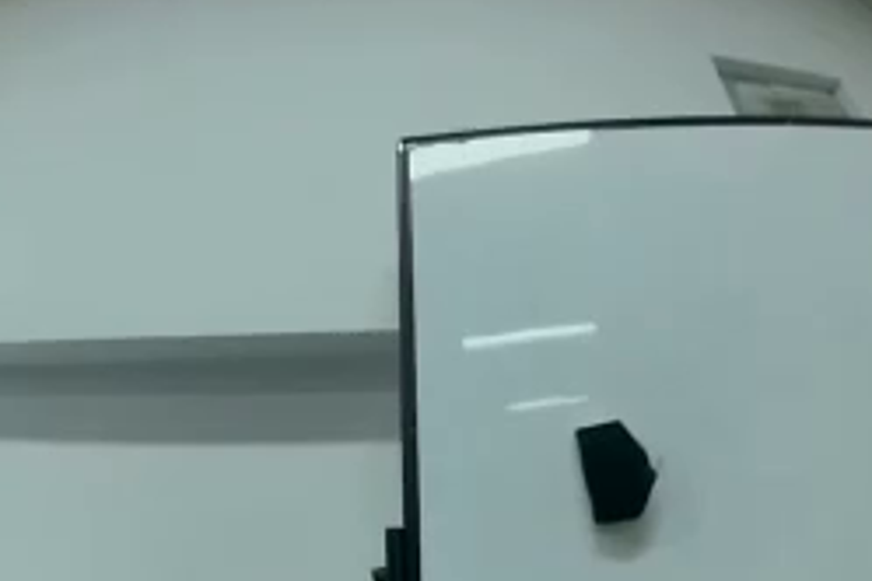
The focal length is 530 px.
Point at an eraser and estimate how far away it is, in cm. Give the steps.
Position in the image: (614, 474)
Opposite edges: (605, 421), (631, 523)
Size in the image = √((631 - 605)² + (523 - 421)²) = 105 px
Real size ≈ 11.8 cm
Distance = focal length × real size / size in the image = 530 × 11.8 / 105 = 59.6 cm
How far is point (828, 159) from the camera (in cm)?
69.7
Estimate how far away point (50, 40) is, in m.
1.166
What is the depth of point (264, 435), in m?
0.944
